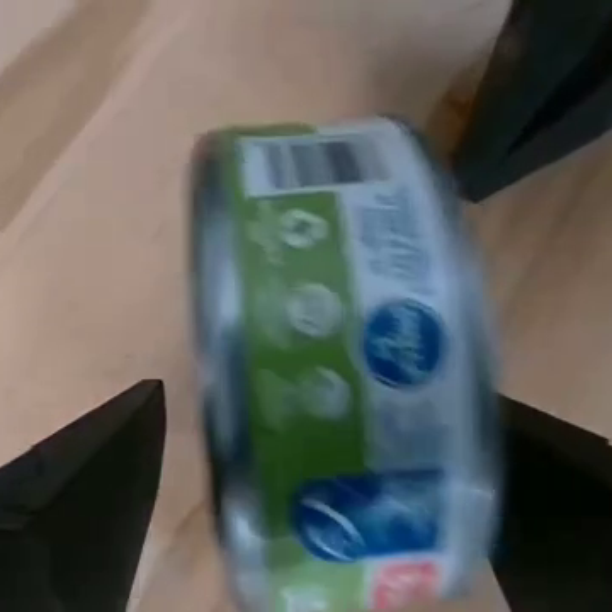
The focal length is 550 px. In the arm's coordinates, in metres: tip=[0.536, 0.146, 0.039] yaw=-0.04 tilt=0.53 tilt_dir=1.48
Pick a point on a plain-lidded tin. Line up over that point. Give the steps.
Plain-lidded tin: at (344, 351)
Spot straight below the gripper: (312, 401)
Error right in the picture ≈ -0.001 m
Error up in the picture ≈ 0.006 m
Picture right, in the arm's axes = (cos(yaw), sin(yaw)) = (cos(-0.04), sin(-0.04)) = (0.999, -0.040)
Picture up, in the arm's axes = (-sin(yaw), cos(yaw)) = (0.040, 0.999)
Move = error right · picture right + error up · picture up = -0.001 · (0.999, -0.040) + 0.006 · (0.040, 0.999) = (-0.001, 0.006) m
Goal = tip + move = (0.536, 0.146) + (-0.001, 0.006) = (0.535, 0.152) m
Distance to move = √((-0.001)² + 0.006²) = 0.006 m
Lined up to begin with (within 0.02 m)? 0.006 < 0.02, so yes
